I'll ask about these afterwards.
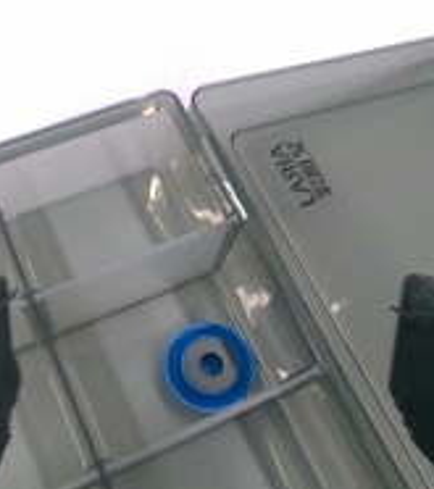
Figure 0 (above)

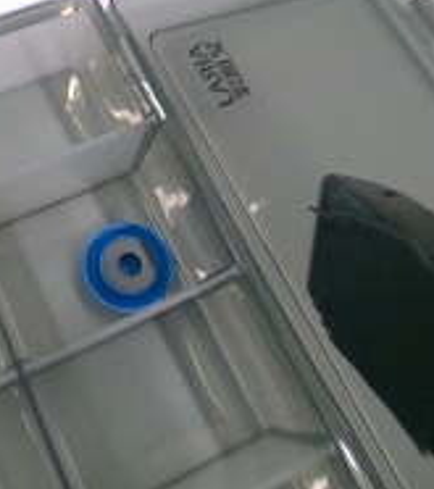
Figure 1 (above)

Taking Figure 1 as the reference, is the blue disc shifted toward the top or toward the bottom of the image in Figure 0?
toward the bottom
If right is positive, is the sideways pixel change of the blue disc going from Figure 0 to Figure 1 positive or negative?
negative
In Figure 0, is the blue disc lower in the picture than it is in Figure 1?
yes
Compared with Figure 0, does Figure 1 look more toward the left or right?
right
